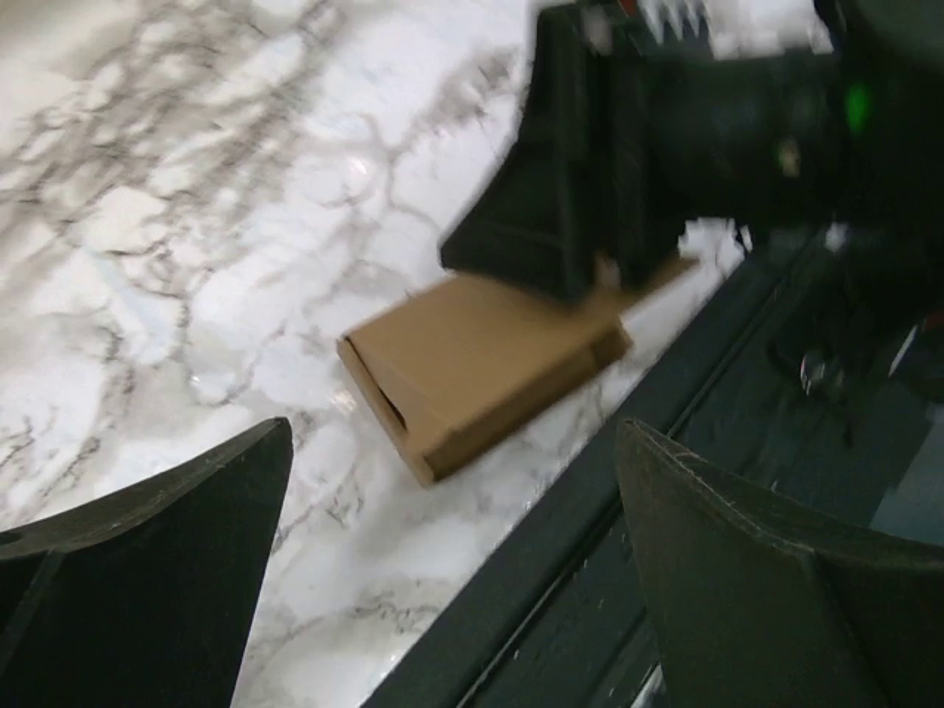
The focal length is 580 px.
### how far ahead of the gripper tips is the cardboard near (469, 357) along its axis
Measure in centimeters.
6.8 cm

